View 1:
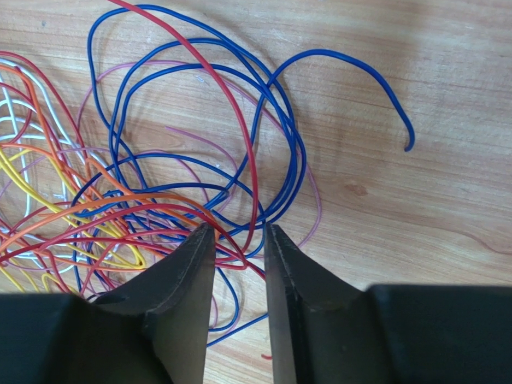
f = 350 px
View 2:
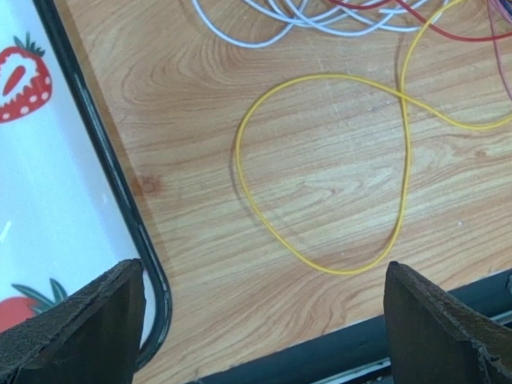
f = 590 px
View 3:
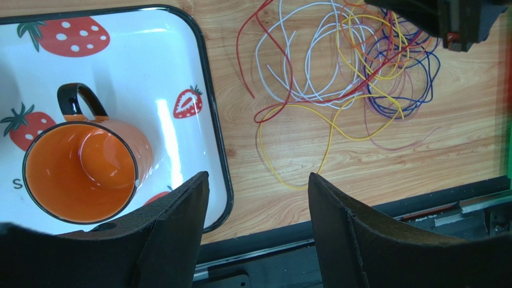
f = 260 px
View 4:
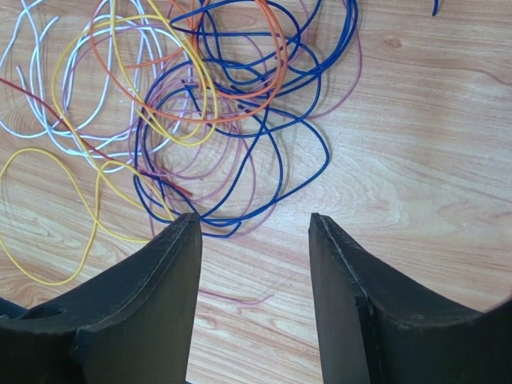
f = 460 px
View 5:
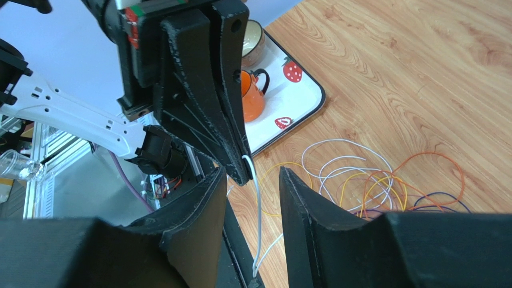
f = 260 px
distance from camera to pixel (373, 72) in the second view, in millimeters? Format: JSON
{"result_mm": 311}
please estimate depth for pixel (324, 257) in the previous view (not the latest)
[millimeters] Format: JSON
{"result_mm": 108}
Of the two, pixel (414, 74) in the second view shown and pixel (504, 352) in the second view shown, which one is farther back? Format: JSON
{"result": "pixel (414, 74) in the second view shown"}
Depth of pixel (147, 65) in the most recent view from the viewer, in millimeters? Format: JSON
{"result_mm": 140}
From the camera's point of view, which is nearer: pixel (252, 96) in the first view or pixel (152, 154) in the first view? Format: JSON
{"result": "pixel (252, 96) in the first view"}
